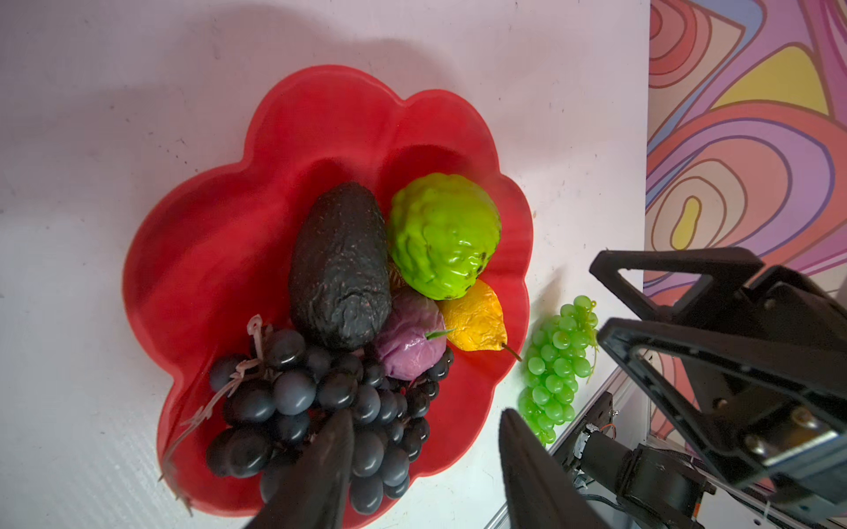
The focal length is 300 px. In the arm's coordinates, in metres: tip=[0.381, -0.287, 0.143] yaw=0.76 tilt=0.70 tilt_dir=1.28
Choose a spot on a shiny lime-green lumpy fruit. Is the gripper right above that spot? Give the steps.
Shiny lime-green lumpy fruit: pixel (442, 236)
Spot straight below the gripper: (334, 345)
Gap right in the picture ≈ 0.059 m
Gap up in the picture ≈ 0.052 m
Picture right, in the arm's axes = (cos(yaw), sin(yaw)) = (cos(0.76), sin(0.76)) = (0.725, 0.689)
Picture up, in the arm's axes = (-sin(yaw), cos(yaw)) = (-0.689, 0.725)
Move = gap right × picture right + gap up × picture up = 0.059 × (0.725, 0.689) + 0.052 × (-0.689, 0.725) = (0.007, 0.078) m
Goal = tip + move = (0.381, -0.287) + (0.007, 0.078) = (0.388, -0.209) m
Length of the move = √(0.007² + 0.078²) = 0.078 m
Lined up (within 0.02 m)? 0.078 ≥ 0.02, so no
